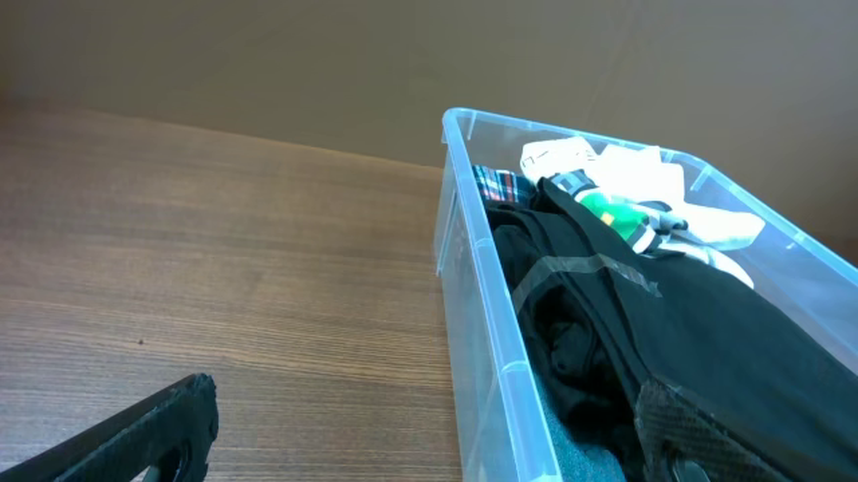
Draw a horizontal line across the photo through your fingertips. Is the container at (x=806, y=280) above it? yes
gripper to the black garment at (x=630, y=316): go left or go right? right
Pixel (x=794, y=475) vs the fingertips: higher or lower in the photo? lower
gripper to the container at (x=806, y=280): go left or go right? right
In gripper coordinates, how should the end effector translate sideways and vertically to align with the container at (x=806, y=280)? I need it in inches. 11 inches right / 4 inches down
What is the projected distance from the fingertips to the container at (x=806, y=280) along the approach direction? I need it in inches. 8 inches
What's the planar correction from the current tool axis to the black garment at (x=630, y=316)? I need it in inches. 4 inches right / 2 inches down
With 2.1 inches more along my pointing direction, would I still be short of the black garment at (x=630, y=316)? yes
